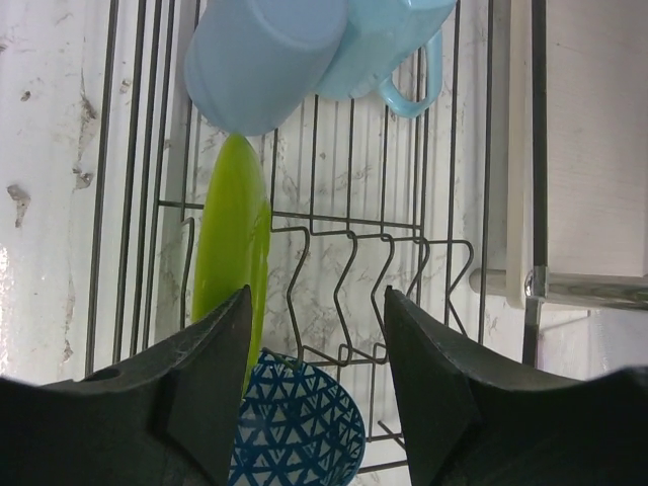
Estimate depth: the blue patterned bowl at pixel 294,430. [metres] 0.257 m
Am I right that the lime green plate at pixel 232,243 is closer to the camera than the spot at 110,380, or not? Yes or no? no
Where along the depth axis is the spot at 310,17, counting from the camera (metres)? 0.180 m
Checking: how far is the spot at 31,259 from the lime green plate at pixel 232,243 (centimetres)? 17.2 cm
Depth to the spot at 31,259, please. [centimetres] 24.3 cm
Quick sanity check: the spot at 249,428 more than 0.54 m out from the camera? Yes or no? no
